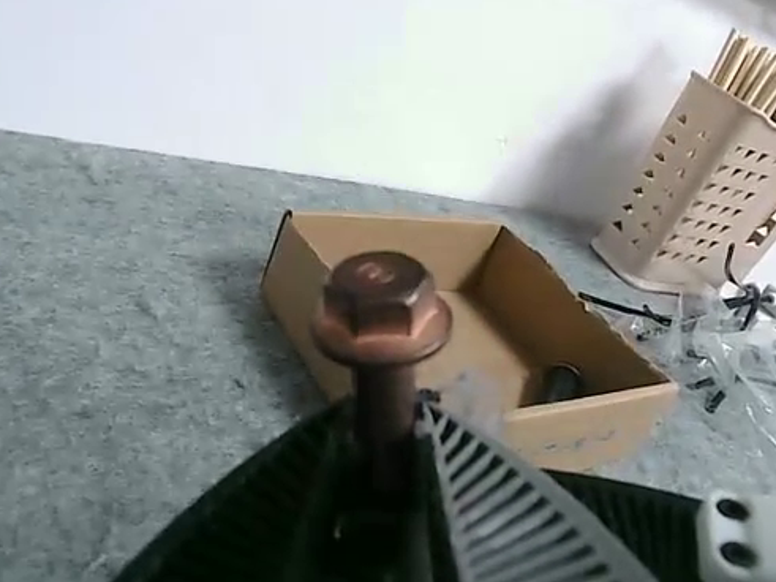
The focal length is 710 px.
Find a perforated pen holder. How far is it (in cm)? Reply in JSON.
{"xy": [723, 154], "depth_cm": 51.5}
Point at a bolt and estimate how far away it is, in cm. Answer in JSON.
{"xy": [383, 313], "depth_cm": 10.3}
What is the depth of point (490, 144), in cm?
58.4
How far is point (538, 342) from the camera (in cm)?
42.8
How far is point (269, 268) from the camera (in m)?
0.368
